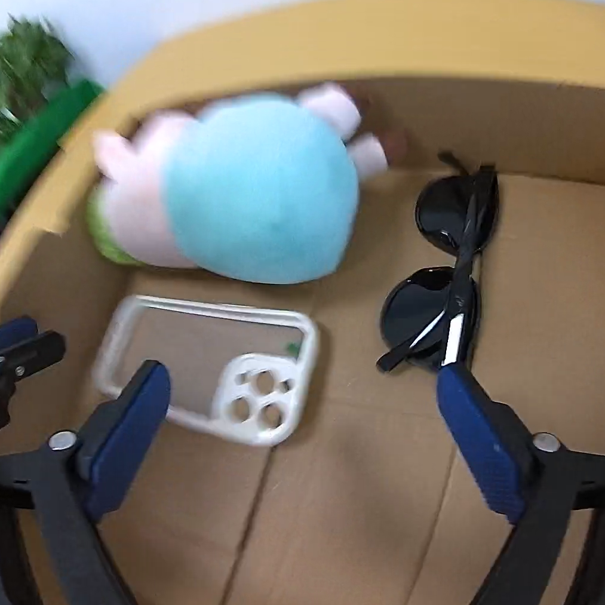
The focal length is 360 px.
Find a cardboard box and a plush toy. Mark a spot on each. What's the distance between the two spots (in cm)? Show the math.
Cardboard box: pixel (263, 530), depth ≈ 14.5 cm
Plush toy: pixel (246, 188), depth ≈ 16.3 cm
Difference in the image plane ≈ 16.9 cm
Depth difference = 16.3 - 14.5 = 1.8 cm
Straight-line distance = √(difference in the image plane² + depth difference²) = √(16.9² + 1.8²) = 17.0 cm
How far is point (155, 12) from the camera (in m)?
0.632
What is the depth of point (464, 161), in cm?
22.6
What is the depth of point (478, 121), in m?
0.196
